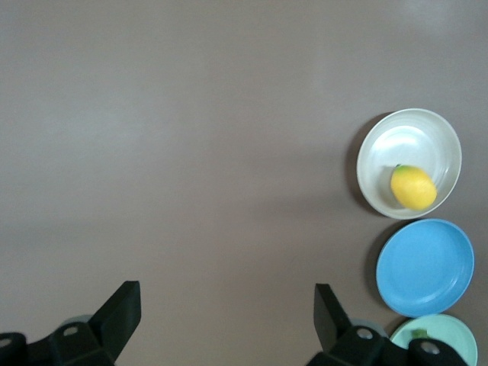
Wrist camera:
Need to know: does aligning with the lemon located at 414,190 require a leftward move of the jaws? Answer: No.
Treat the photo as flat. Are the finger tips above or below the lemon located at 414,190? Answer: Below.
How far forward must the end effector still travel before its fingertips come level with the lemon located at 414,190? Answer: 33.6 centimetres.
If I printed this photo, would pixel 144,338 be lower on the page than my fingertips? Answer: Yes.
